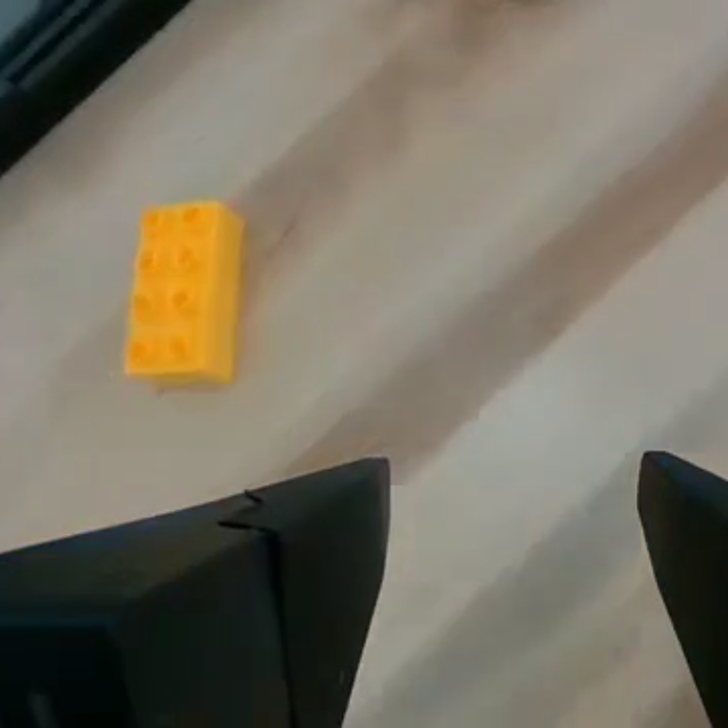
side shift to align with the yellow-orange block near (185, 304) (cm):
11.0 left
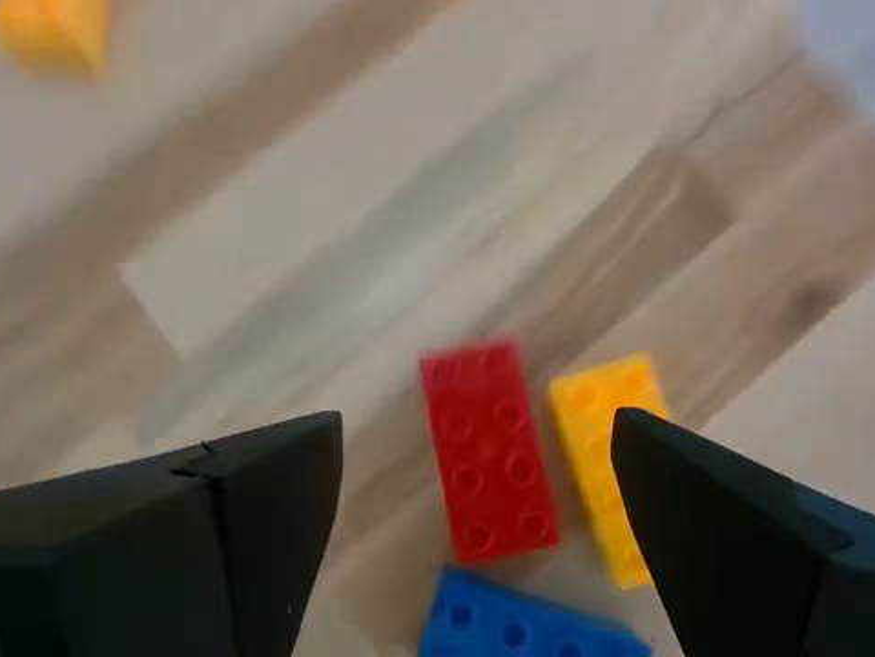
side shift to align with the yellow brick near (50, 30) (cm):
15.3 left
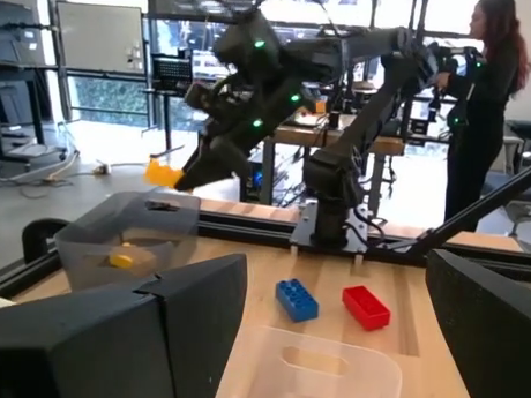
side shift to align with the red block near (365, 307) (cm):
6.9 right
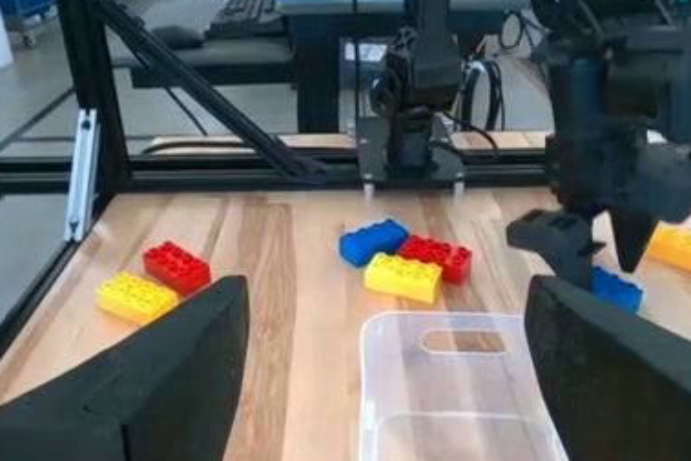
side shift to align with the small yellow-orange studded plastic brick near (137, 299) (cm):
18.0 left
